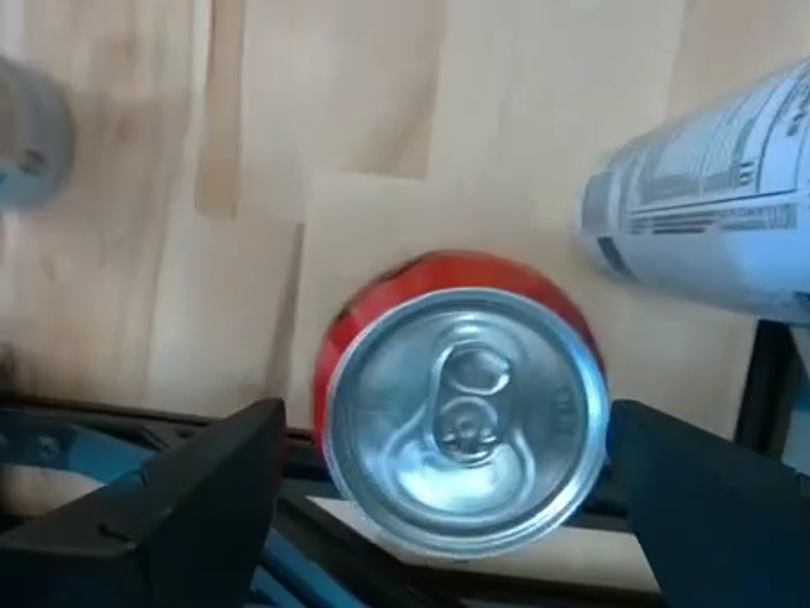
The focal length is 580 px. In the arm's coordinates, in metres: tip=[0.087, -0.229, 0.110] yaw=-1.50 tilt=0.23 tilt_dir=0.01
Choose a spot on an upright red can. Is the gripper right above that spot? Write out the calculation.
Upright red can: at (462, 421)
Spot straight below the gripper: (449, 413)
Gap right in the image ~ 0.002 m
Gap up in the image ~ -0.001 m
Image right, in the arm's axes = (cos(yaw), sin(yaw)) = (cos(-1.50), sin(-1.50)) = (0.071, -0.997)
Image up, in the arm's axes = (-sin(yaw), cos(yaw)) = (0.997, 0.071)
Move = gap right * image right + gap up * image up = 0.002 * (0.071, -0.997) + (-0.001) * (0.997, 0.071) = (-0.001, -0.002) m
New position = tip + move = (0.087, -0.229) + (-0.001, -0.002) = (0.086, -0.231) m
Length of the move = sqrt((-0.001)**2 + (-0.002)**2) = 0.002 m
Lined up (within 0.02 m)? 0.002 < 0.02, so yes
